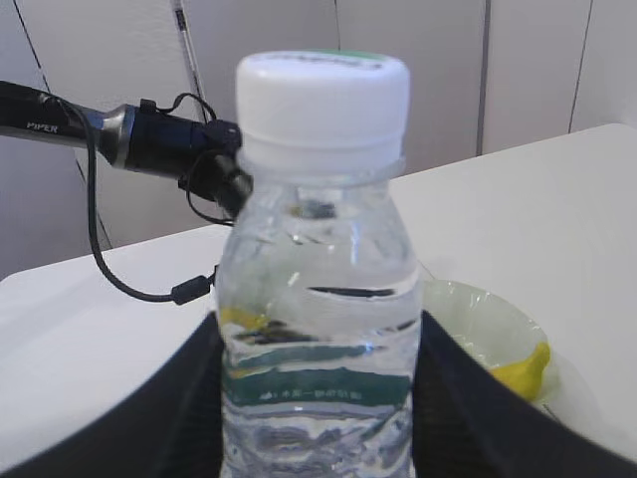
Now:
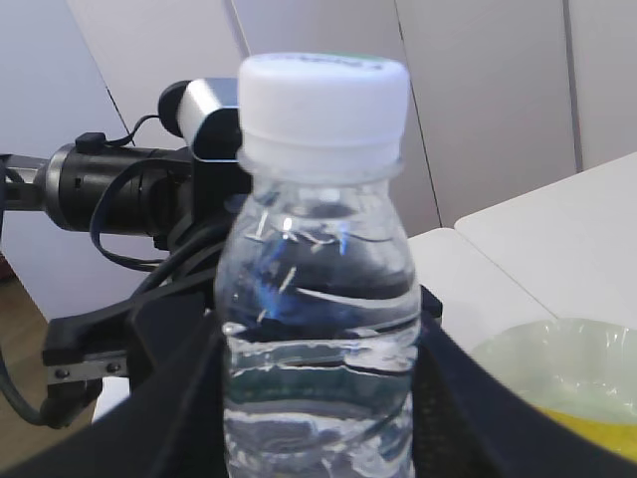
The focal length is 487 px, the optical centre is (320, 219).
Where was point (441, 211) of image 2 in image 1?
hidden
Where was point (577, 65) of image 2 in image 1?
[494, 56]
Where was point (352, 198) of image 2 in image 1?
moved
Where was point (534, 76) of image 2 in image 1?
[455, 59]
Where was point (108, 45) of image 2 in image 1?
out of view
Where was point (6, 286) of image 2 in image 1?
out of view
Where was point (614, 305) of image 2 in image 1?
[484, 273]
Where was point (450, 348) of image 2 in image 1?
on the gripper
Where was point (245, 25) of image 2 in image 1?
out of view
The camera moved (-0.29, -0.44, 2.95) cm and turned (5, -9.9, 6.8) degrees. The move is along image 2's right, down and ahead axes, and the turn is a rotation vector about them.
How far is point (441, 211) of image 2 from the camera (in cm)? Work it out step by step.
Match in image 1: hidden, so can't triangulate
Estimated depth ≈ 151.4 cm
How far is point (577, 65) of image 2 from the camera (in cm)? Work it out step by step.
Match in image 1: (494, 56)
Lens distortion: small
With the camera's turn undone = (494, 56) rotated by (-5, 9.9, -6.8) degrees = (570, 66)
Parallax in x = 570 - 577 = -7 px, too small to triangulate
Estimated depth ≈ 131.4 cm
